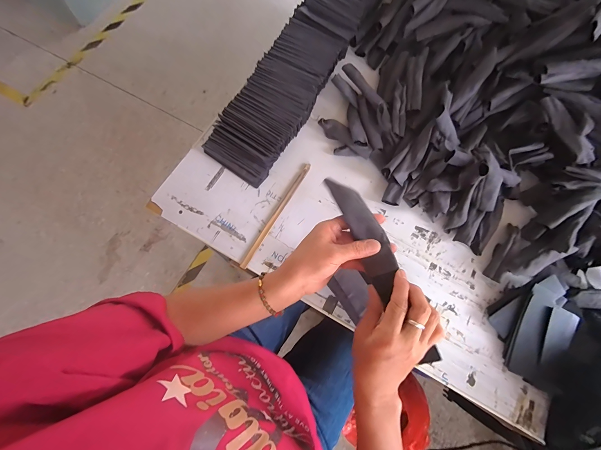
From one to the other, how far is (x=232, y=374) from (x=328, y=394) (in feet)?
0.92

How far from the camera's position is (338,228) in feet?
1.19

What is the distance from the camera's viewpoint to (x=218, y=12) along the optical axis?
1.79 meters

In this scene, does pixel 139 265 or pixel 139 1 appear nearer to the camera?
pixel 139 265

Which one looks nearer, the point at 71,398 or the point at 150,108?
the point at 71,398

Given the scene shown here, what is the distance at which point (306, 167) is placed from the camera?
0.63 metres

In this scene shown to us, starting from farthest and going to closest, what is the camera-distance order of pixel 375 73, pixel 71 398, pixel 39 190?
pixel 39 190, pixel 375 73, pixel 71 398

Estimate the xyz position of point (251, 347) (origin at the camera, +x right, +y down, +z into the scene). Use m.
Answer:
(-0.082, 0.204, 0.458)

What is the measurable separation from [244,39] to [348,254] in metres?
2.21

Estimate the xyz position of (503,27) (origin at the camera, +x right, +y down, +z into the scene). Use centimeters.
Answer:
(43.2, -41.9, 58.2)

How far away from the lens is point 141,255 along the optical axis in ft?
4.31

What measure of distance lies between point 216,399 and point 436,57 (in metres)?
0.79

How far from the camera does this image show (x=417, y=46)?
678mm

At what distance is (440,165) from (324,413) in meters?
0.57

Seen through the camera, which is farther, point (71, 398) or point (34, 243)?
point (34, 243)

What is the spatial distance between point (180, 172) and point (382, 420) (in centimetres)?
57.5

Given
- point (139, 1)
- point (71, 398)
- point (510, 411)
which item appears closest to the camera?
point (71, 398)

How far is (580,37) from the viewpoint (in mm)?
512

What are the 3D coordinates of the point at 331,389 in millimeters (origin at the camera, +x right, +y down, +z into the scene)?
(61, 322, 536)

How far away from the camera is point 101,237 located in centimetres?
134.8

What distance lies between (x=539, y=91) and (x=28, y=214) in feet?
6.98

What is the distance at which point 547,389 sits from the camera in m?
0.49

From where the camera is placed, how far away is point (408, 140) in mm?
612
